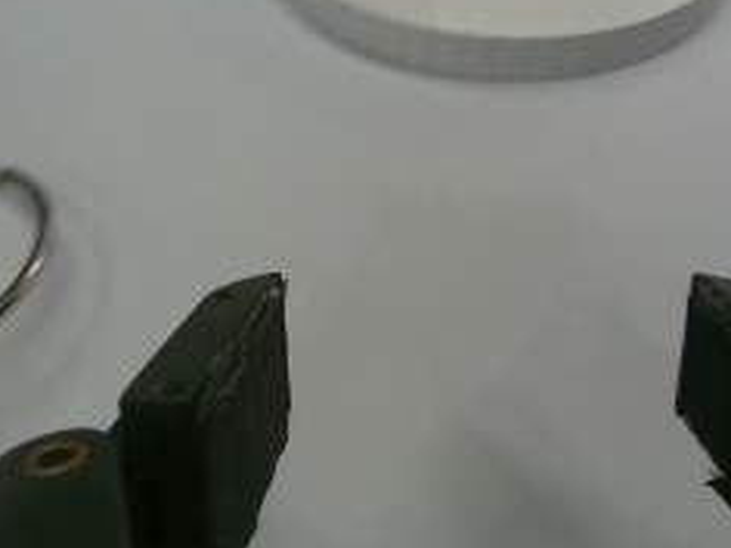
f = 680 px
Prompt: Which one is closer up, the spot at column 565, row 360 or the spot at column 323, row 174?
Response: the spot at column 565, row 360

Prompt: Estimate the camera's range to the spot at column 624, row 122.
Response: 0.194 meters

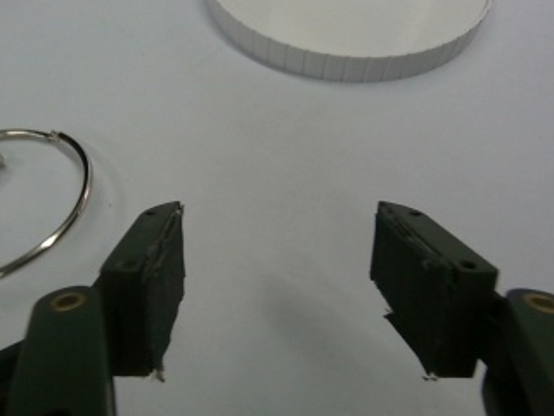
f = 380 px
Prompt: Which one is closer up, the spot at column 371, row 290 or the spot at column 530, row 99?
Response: the spot at column 371, row 290

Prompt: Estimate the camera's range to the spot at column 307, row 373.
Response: 0.132 meters

